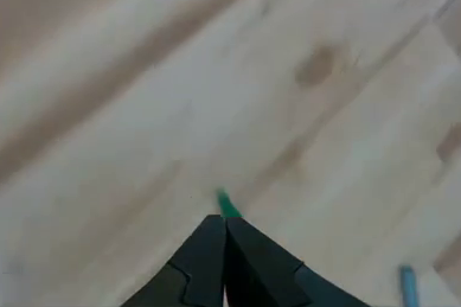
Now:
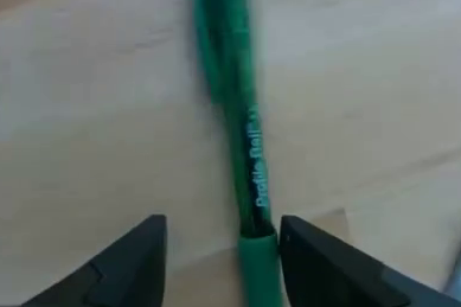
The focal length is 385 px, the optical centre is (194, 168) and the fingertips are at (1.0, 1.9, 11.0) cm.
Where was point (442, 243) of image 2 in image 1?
[389, 284]
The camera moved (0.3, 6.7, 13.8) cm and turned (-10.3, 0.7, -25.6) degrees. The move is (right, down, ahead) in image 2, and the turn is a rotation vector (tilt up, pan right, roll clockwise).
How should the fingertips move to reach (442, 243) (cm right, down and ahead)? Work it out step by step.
Match in image 1: (389, 284)
Lens distortion: small
Corrected for the turn = (389, 284) rotated by (10.3, -0.7, 25.6) degrees = (323, 280)
Shift in x = 323 − 442 = -119 px
Pixels from centre = 323 − 194 = 129 px
Depth = (focal length × move right − pixels from centre × move ahead) ÷ shift = (385 × 0.3 − 129 × 13.8) ÷ (-119) = (115.5 − 1780.2) ÷ (-119) = -1664.7 ÷ (-119) = 14.0 cm
Right of the camera ≈ 9.2 cm
Down from the camera ≈ 2.8 cm
From the fingertips = (right, down, depth) − fingertips = (9.2, 2.8, 14.0) − (1.0, 1.9, 11.0) = (8.2, 0.9, 3.0) cm
Would closing now pinch that exact spot? no
